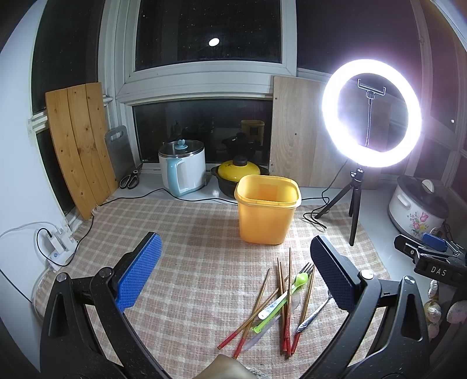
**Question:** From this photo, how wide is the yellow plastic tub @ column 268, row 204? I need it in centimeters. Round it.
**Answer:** 12cm

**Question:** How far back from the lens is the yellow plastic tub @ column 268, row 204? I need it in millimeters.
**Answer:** 354mm

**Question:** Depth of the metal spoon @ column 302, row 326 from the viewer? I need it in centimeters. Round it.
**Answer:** 24cm

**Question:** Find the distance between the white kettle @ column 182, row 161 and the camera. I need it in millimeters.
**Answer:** 555mm

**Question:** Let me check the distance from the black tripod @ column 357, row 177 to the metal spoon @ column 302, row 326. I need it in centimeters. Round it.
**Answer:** 37cm

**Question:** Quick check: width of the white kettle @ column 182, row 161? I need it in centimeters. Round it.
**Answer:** 16cm

